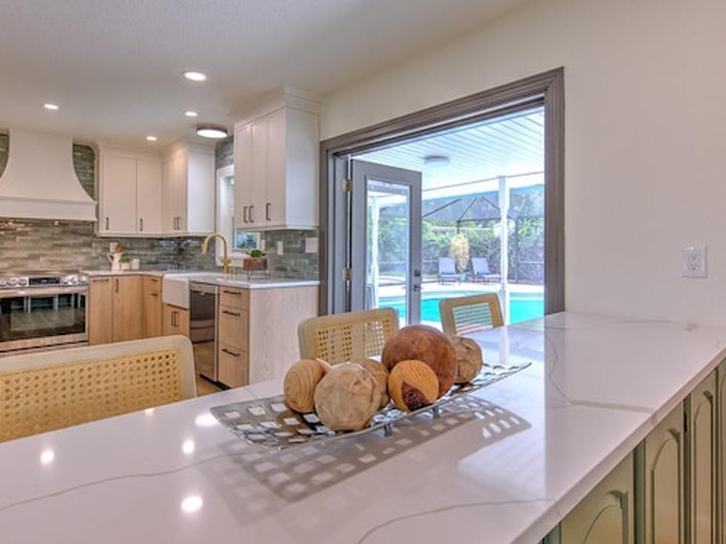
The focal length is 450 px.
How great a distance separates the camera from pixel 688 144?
1637mm

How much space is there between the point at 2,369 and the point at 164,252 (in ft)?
17.9

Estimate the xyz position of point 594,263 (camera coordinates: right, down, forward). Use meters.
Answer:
(1.03, -0.04, 1.93)

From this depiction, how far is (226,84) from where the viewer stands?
3.30 m

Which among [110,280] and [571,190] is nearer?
[571,190]

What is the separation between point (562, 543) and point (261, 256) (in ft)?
12.1

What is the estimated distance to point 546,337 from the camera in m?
1.47

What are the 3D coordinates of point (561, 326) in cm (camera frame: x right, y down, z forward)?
(75, 20, 165)

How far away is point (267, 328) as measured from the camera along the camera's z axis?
3383 millimetres

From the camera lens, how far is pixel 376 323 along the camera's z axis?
161 centimetres

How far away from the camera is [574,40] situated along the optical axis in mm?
1967

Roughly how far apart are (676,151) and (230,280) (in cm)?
323

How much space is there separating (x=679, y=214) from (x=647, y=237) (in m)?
0.14

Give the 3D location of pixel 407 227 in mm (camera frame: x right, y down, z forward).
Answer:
(430, -429, 4209)

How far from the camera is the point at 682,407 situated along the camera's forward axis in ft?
3.54

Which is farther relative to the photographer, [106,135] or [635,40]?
[106,135]

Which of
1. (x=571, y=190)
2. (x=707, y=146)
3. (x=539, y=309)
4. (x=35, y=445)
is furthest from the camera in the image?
(x=539, y=309)

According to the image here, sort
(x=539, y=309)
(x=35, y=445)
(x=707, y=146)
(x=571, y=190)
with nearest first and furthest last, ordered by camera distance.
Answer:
(x=35, y=445) < (x=707, y=146) < (x=571, y=190) < (x=539, y=309)

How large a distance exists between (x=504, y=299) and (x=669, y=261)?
5.04m

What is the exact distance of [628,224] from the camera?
1.82 metres

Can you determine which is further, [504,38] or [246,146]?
[246,146]

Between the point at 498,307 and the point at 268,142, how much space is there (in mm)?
2427

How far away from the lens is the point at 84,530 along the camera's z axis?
20.3 inches
